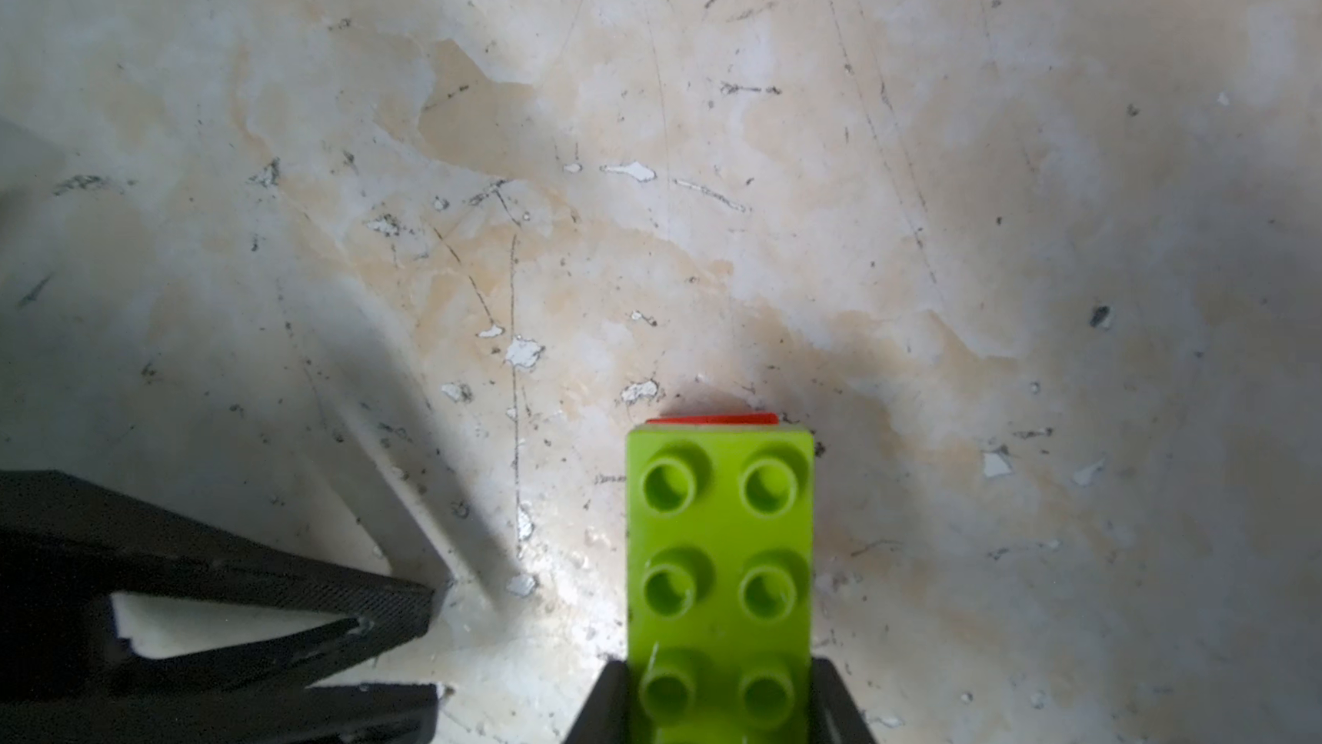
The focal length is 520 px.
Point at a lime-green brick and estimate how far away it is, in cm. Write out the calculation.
Position in the image: (718, 487)
Endpoints: (628, 625), (809, 625)
Size in pixels = 809 - 628 = 181 px
Real size ≈ 2.8 cm
Depth = focal length × real size / size in pixels = 520 × 2.8 / 181 = 8.0 cm
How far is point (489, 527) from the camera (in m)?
0.127
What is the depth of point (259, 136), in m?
0.127
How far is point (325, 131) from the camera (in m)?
0.127
